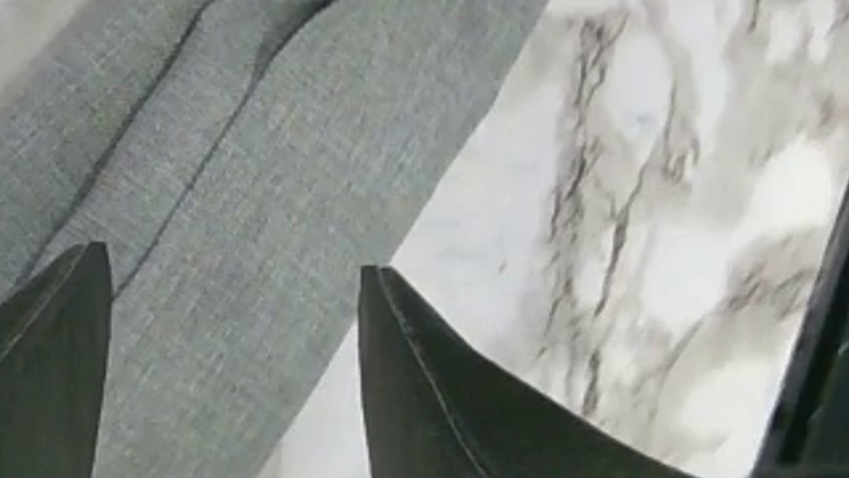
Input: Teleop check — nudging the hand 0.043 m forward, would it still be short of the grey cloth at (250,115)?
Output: yes
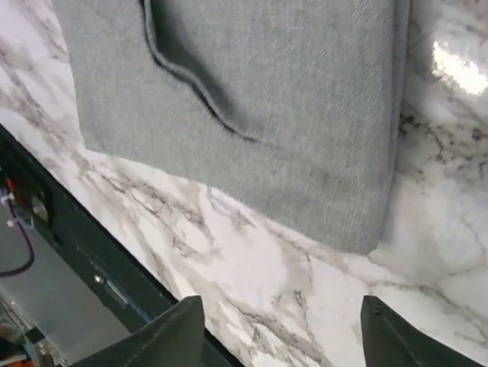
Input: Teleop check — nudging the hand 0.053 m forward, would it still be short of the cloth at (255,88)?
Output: yes
